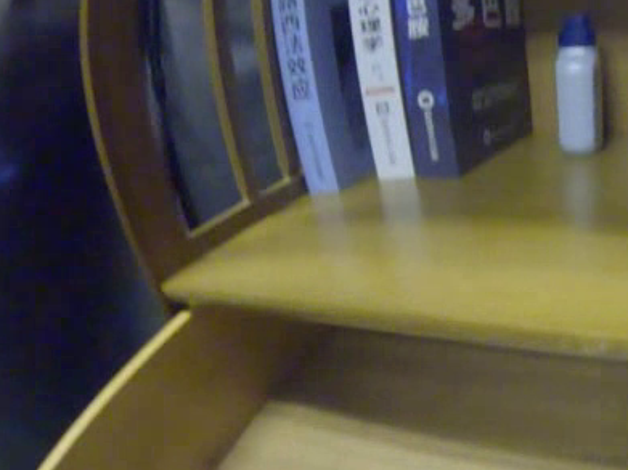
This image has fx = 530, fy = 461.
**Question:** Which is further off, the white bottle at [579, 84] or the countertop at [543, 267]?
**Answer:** white bottle

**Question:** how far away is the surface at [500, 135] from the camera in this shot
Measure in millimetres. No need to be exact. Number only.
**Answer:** 429

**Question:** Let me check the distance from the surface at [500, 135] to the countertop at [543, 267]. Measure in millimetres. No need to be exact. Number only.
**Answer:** 240

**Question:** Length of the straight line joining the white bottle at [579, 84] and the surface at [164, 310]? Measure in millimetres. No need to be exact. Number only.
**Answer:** 344

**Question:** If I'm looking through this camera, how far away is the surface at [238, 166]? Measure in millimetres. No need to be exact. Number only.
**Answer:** 404

